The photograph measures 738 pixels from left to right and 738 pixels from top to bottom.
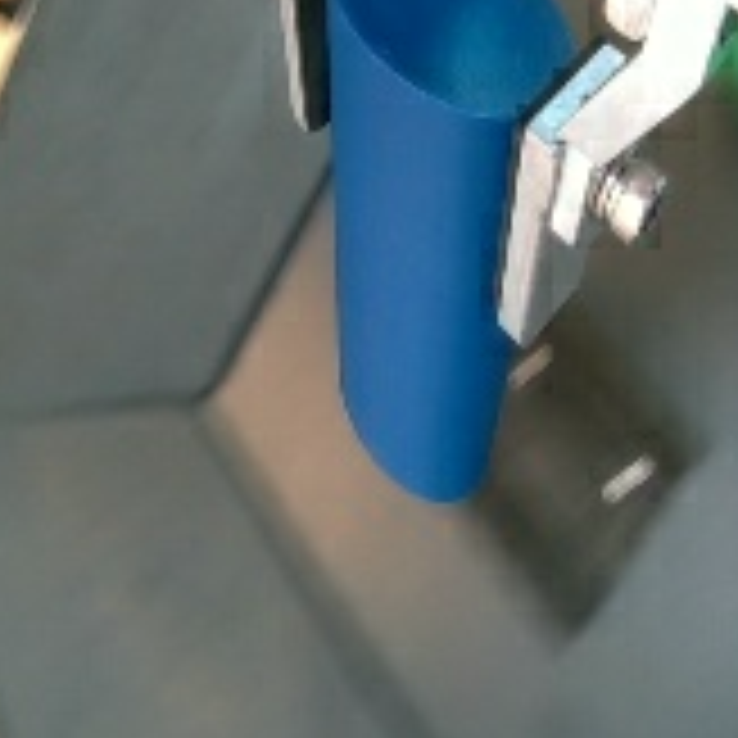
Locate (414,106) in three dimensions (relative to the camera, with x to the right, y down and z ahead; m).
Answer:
(0.007, -0.032, 0.115)

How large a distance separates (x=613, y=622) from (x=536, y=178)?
1.160 feet

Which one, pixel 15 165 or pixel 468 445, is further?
pixel 15 165

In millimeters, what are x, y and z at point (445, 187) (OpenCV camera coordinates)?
(14, -24, 122)

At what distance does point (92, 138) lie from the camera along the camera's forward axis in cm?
49.9

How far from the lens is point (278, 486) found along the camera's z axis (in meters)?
0.538

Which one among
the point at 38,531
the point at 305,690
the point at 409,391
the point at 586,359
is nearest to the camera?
the point at 409,391

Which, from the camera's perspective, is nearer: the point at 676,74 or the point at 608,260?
the point at 676,74

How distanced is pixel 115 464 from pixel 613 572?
364 millimetres

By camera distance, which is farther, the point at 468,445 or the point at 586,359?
the point at 586,359

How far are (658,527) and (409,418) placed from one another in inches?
11.41

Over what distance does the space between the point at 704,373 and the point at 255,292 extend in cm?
31.7

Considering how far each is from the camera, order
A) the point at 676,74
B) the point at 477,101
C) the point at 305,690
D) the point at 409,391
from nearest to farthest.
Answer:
1. the point at 676,74
2. the point at 477,101
3. the point at 409,391
4. the point at 305,690

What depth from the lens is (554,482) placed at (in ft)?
1.399

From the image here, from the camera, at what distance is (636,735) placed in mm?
406

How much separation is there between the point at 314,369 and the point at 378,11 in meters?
0.407

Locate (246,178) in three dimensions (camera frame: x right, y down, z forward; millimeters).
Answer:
(-89, -104, 513)

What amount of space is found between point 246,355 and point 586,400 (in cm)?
26.5

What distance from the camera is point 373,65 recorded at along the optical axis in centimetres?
11.6

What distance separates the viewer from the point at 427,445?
0.562 ft

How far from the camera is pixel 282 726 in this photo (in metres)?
0.467

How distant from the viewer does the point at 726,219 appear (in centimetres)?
38.9

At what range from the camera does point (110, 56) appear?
1.580 ft
